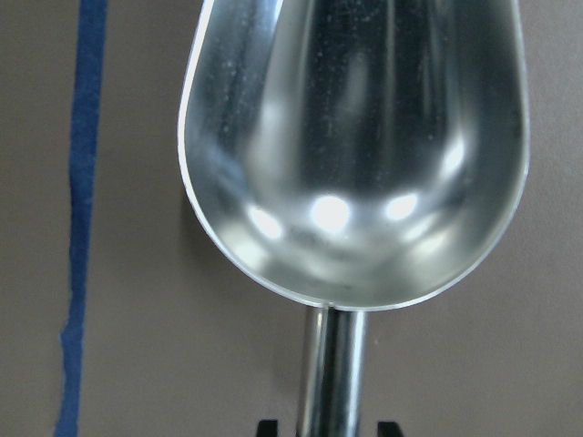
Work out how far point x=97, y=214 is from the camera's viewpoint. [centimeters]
Approximately 16.0 cm.

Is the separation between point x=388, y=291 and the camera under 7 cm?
Nope

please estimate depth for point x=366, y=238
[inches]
The camera is 5.8 in from point x=366, y=238.

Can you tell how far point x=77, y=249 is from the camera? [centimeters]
Its depth is about 16.2 cm.

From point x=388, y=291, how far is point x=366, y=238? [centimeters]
It comes to 2.2 cm.

